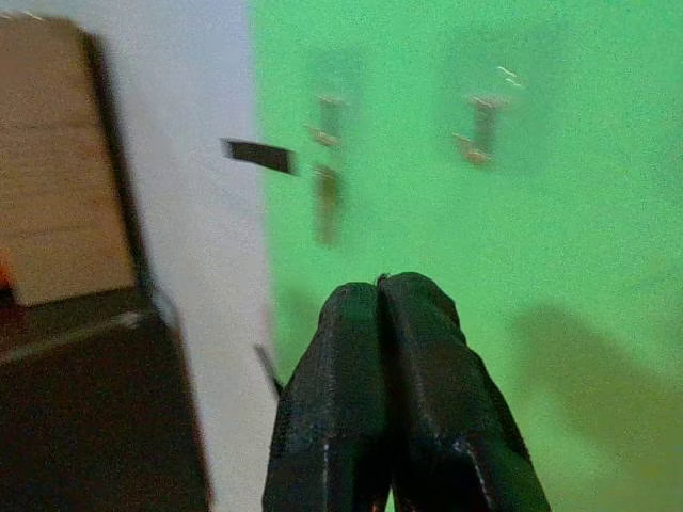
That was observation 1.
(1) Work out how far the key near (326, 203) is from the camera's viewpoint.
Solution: 10.5 inches
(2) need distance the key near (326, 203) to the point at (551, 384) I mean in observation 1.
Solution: 6.2 inches
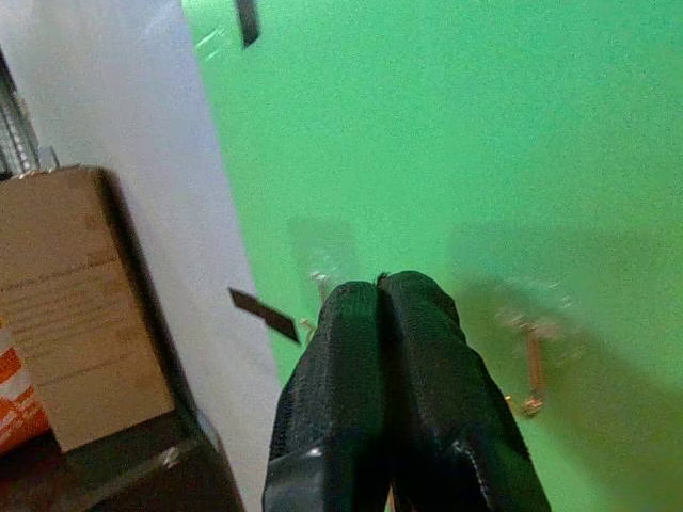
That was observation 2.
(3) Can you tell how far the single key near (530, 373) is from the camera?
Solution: 4.5 inches
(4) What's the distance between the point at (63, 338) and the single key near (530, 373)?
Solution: 25.7 inches
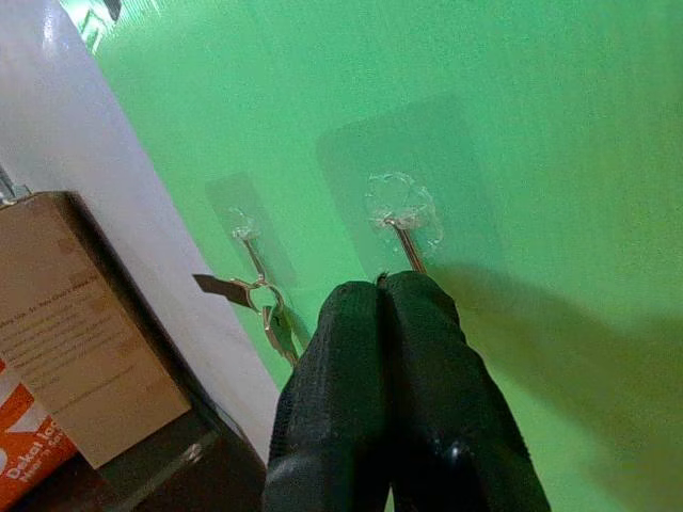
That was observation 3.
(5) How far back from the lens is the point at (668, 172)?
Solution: 2.5 inches
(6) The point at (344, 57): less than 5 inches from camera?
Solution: Yes
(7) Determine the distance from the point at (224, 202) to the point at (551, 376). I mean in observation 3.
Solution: 5.9 inches
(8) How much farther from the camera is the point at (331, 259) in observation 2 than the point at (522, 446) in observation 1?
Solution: 4.9 inches
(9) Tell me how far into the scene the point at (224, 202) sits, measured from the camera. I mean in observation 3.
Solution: 7.7 inches
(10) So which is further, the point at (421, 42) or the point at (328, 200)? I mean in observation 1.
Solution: The point at (328, 200)
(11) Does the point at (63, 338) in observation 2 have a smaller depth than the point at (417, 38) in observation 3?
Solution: No
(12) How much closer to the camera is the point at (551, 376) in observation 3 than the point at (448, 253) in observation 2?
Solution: 1.1 inches
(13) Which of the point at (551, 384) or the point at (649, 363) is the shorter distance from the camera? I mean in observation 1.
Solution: The point at (649, 363)
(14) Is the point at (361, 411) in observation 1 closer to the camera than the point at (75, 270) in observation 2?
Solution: Yes
